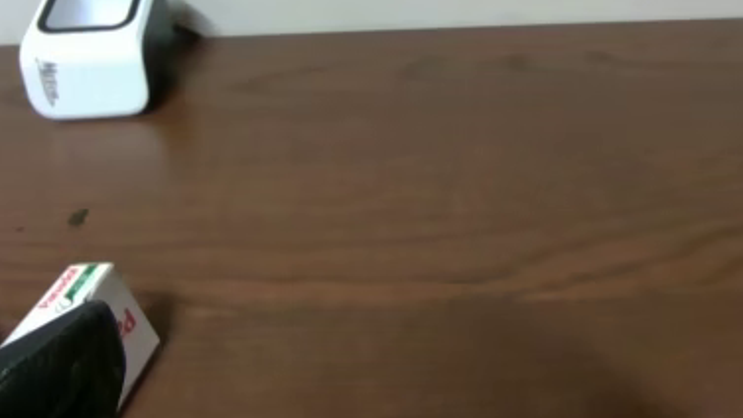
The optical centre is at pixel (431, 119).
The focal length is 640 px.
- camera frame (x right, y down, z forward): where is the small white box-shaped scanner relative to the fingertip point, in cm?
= (-24.1, -9.2, 36.4)
